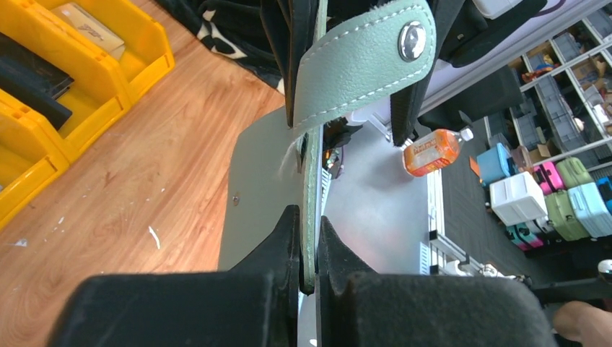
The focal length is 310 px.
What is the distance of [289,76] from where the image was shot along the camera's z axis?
128mm

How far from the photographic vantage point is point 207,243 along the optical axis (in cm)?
47.4

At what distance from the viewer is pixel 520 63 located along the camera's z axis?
15.856ft

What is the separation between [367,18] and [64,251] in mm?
425

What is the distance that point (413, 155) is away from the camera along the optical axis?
0.941 meters

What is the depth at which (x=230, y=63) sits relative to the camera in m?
0.655

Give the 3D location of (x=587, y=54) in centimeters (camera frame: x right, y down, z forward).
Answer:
(362.1, -159.9, 403.9)

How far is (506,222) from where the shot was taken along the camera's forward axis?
3701mm

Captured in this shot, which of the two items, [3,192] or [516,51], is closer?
[3,192]

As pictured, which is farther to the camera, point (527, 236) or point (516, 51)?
point (527, 236)

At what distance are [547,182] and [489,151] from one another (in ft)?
2.445

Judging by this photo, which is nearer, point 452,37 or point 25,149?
point 25,149

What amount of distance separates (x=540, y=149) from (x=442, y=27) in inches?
200.07

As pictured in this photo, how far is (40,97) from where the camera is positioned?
0.372 m

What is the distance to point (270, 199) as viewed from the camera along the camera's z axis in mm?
147

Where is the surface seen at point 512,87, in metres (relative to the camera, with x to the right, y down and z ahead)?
(1.484, -0.660, 2.275)

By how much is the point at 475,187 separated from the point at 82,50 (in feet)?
13.265

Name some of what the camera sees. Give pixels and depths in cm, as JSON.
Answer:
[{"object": "card holder", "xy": [346, 79], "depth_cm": 10.4}, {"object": "tan card", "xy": [86, 24], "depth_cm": 47.0}, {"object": "black card", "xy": [29, 71], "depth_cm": 38.6}]
